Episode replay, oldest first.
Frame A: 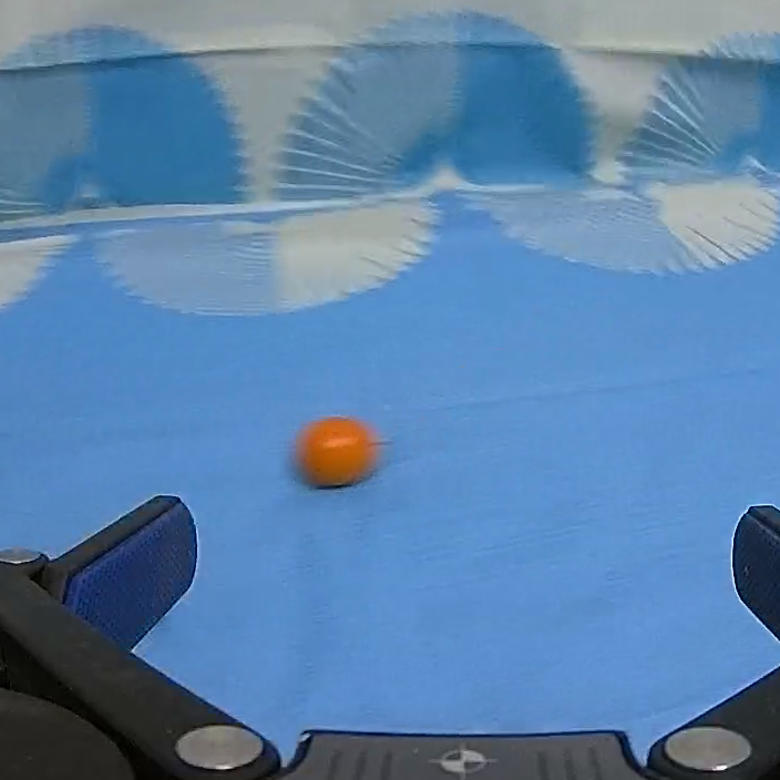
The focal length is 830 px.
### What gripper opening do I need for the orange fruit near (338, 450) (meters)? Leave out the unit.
0.043

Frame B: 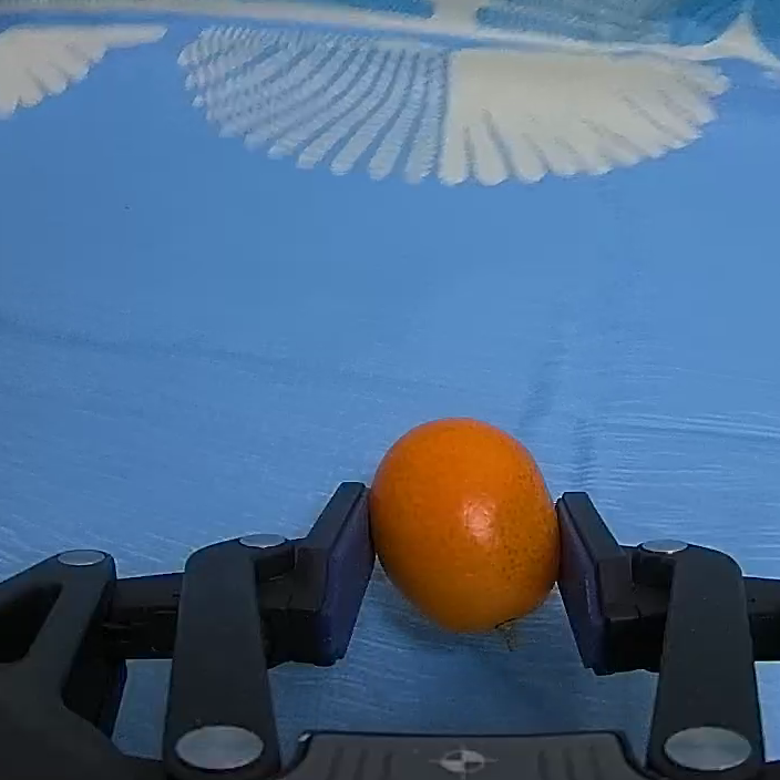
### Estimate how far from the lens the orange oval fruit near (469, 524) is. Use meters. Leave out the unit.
0.124

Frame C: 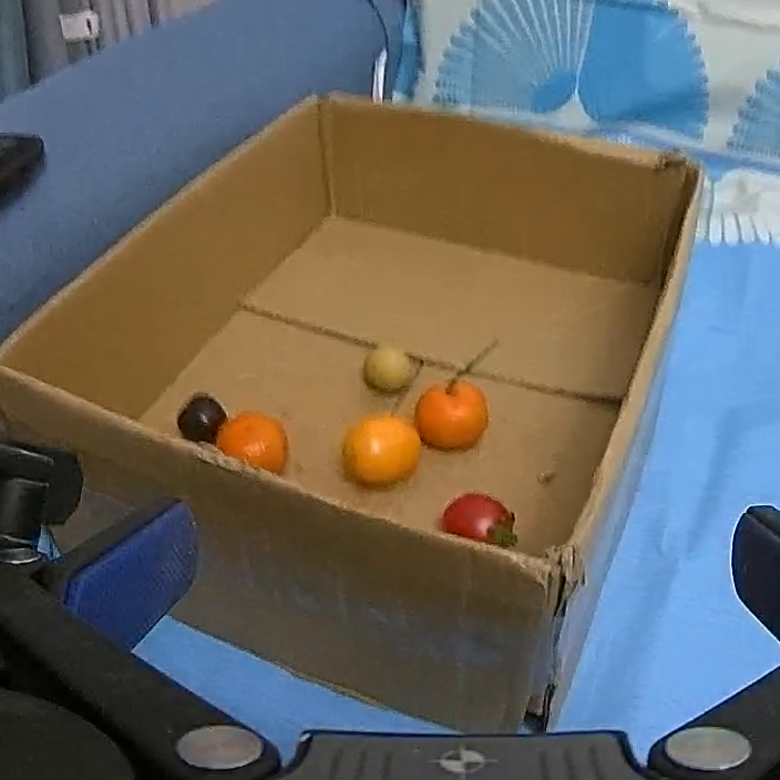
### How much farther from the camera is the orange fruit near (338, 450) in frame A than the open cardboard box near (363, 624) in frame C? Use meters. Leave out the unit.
0.083

